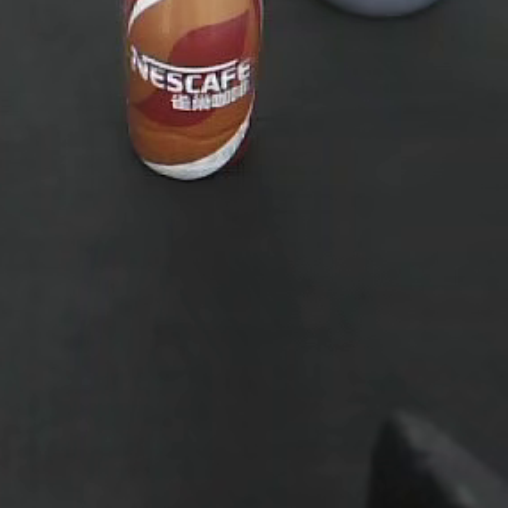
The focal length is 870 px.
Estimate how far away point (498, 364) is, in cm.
31.3
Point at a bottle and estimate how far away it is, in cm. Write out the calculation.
Location: (195, 11)
Edges: (125, 44), (259, 44)
Span in the image = 259 - 125 = 134 px
Real span ≈ 4.9 cm
Depth = focal length · real span / span in the image = 870 · 4.9 / 134 = 31.8 cm
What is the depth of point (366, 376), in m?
0.310
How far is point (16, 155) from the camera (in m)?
0.377
